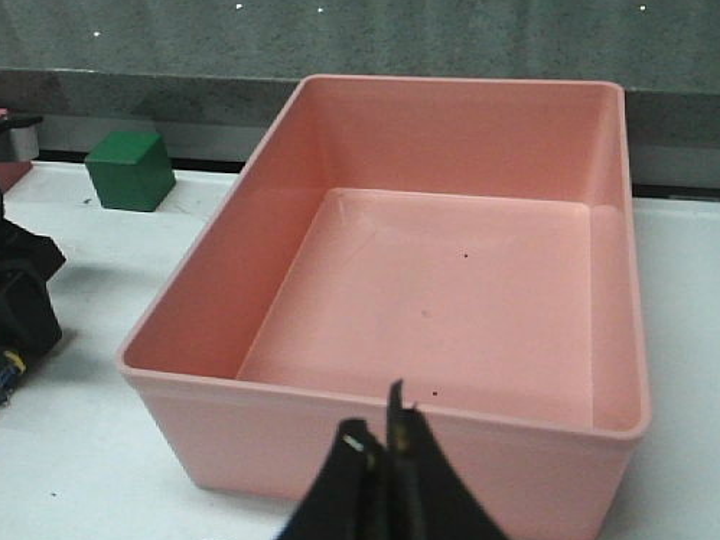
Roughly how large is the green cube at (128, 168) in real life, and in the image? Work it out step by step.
Actual size ≈ 7.0 cm
Opposite edges: (118, 132), (141, 209)
Size in the image = √((141 − 118)² + (209 − 132)²) = 80 px
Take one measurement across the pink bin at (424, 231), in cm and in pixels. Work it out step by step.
Actual size ≈ 23.8 cm
Opposite edges: (153, 303), (639, 314)
Size in the image = √((639 − 153)² + (314 − 303)²) = 486 px
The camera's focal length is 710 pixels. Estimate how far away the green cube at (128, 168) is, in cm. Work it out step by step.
Distance from the camera = focal length × actual size / size in the image = 710 × 7.0 / 80 = 62.1 cm
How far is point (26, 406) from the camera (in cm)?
45.2
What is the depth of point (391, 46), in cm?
61.5
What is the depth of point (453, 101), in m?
0.54
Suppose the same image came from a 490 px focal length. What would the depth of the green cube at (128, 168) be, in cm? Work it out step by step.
Distance from the camera = focal length × actual size / size in the image = 490 × 7.0 / 80 = 42.9 cm
